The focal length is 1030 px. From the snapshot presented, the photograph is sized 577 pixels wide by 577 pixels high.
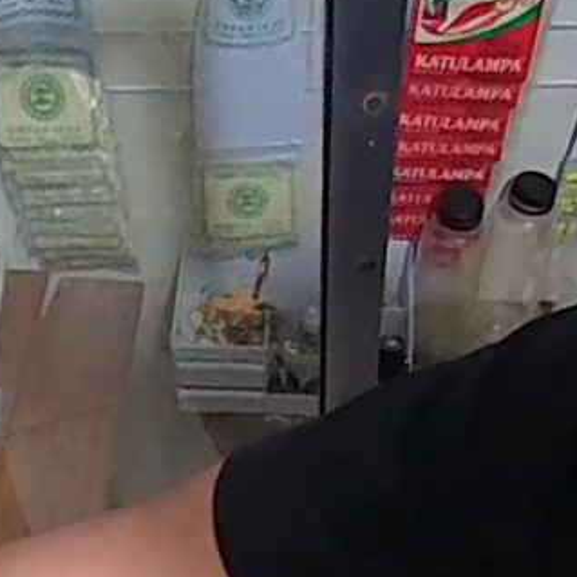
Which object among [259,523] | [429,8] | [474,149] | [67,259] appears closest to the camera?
[259,523]

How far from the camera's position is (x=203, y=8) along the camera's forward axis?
77.8 centimetres

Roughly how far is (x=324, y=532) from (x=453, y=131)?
22.61 inches

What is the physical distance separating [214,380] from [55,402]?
0.482 ft

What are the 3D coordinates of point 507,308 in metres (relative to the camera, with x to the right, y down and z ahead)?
(0.222, 0.020, 1.055)

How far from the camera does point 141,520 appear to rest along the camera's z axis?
1.193 ft

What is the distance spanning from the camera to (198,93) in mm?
851

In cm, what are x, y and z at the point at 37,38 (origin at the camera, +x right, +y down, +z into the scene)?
(-20.1, -19.9, 81.3)

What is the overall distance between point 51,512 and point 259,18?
453 millimetres

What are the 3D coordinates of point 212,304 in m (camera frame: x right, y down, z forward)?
(-0.071, 0.015, 0.959)

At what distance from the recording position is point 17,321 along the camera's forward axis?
0.965 meters

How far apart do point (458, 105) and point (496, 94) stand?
3.1 cm

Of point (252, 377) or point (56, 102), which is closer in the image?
point (56, 102)

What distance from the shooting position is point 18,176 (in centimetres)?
87.6

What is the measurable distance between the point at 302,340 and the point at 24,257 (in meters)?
0.287

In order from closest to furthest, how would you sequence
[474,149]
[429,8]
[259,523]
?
[259,523] < [429,8] < [474,149]

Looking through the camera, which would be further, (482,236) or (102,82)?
(482,236)

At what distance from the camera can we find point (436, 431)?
1.141 ft

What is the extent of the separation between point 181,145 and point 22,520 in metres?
0.357

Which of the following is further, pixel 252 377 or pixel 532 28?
pixel 252 377

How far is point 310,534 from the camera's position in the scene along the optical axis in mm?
350

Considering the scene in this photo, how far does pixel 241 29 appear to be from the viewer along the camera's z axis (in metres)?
0.792

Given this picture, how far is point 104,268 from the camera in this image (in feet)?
3.315
